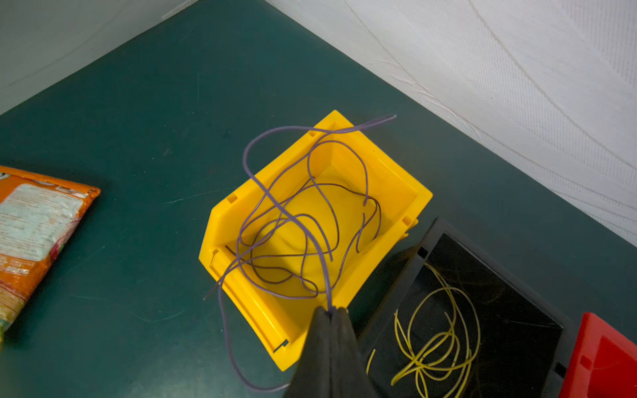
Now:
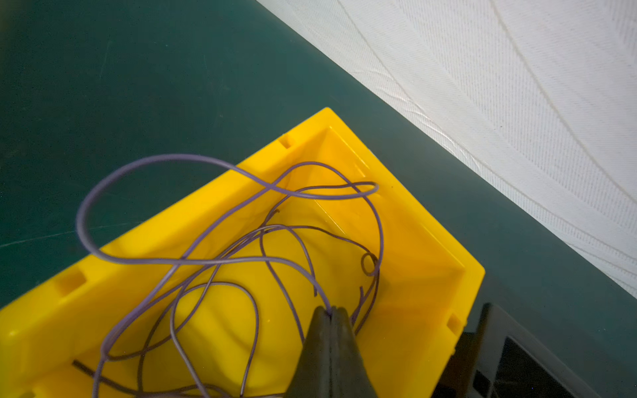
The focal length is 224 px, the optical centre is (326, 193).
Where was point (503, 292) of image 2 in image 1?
[482, 228]
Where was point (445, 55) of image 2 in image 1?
[439, 44]
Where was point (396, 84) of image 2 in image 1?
[403, 70]
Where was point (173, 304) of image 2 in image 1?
[261, 226]
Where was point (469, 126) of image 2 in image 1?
[466, 100]
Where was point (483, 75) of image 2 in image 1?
[471, 57]
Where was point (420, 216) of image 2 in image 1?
[394, 169]
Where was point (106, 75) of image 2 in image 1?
[200, 98]
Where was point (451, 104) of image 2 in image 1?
[449, 83]
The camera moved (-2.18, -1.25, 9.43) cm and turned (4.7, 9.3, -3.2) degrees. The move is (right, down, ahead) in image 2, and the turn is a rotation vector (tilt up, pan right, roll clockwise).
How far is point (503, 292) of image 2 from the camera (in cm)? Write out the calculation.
Same point in image 1: (482, 228)
Lens distortion: small, but non-square pixels can throw off triangulation
Depth ≈ 21.4 cm
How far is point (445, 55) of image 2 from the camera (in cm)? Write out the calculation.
Same point in image 1: (439, 44)
Lens distortion: small, but non-square pixels can throw off triangulation
Depth ≈ 25.8 cm
